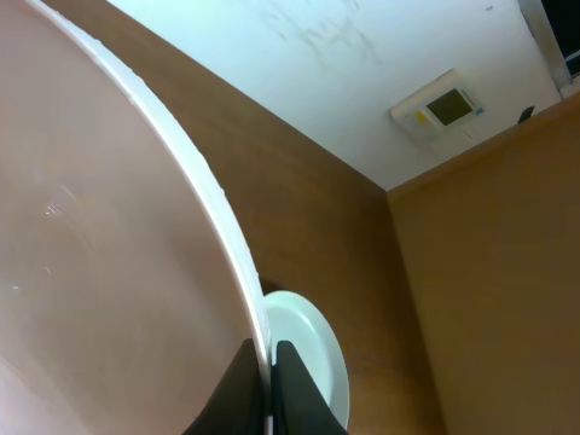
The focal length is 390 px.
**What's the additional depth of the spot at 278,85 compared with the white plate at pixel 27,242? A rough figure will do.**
49 centimeters

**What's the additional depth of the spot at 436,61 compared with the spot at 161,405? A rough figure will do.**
48 centimeters

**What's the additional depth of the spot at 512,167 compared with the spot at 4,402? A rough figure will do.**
59 centimeters

